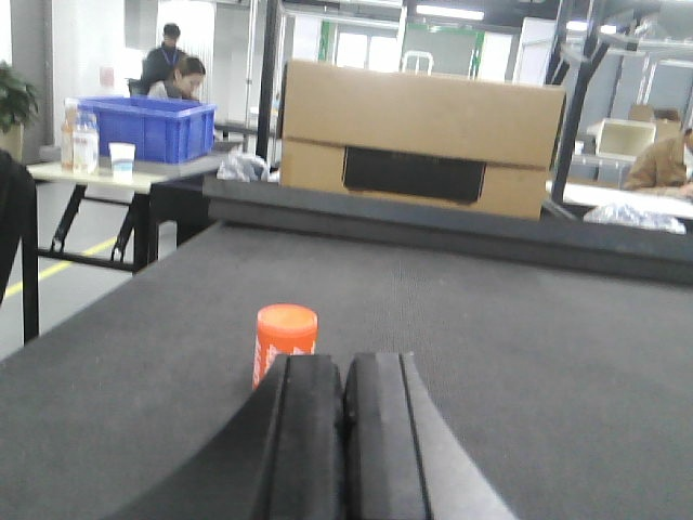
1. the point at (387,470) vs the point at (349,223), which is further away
point at (349,223)
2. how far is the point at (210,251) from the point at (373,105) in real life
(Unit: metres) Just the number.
0.363
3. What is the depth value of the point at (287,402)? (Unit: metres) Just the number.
0.093
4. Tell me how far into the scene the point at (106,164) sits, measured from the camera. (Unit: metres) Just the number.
1.577
